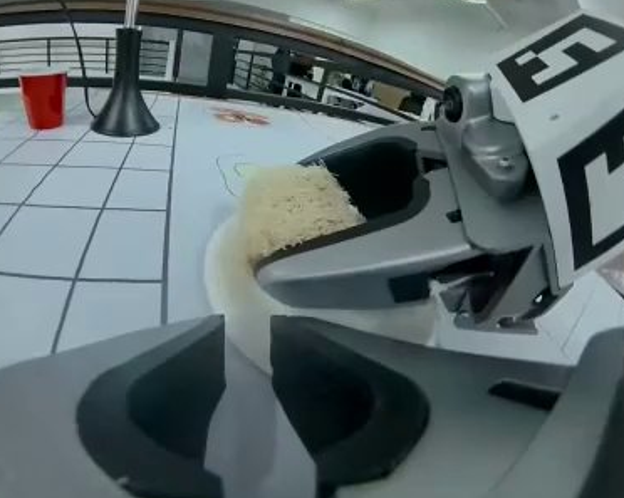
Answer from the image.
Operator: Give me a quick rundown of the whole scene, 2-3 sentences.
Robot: A grey gripper with black-lined jaws holds a rough beige pad against a round white dish, with another pair of jaws in the foreground. The white work surface has a dark grid on the left, plus a red cup and a black flared stand toward the back. Behind it are railings and what looks like an indoor workspace.
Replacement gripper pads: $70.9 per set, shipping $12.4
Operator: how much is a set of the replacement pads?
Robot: A set of replacement gripper pads costs $70.9.
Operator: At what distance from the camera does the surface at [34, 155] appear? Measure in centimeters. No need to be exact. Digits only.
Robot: 15
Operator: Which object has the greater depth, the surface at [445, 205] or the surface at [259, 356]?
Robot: surface at [259, 356]
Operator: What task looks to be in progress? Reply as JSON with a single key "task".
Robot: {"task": "wiping or scrubbing a plate"}
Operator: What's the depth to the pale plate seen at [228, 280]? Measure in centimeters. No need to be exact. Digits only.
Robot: 14
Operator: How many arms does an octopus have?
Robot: An octopus has eight arms.
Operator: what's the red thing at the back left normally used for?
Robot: Holding drinks
